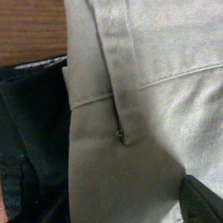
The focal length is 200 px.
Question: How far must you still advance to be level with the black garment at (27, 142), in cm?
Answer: 0.5 cm

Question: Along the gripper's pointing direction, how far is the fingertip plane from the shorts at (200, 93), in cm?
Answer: 1.5 cm

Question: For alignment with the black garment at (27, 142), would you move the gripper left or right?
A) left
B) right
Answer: A)

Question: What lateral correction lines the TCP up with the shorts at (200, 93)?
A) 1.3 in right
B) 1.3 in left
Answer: A)

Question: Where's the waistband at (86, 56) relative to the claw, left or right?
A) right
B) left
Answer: B)

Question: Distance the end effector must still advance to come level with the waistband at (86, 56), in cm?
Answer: 1.4 cm

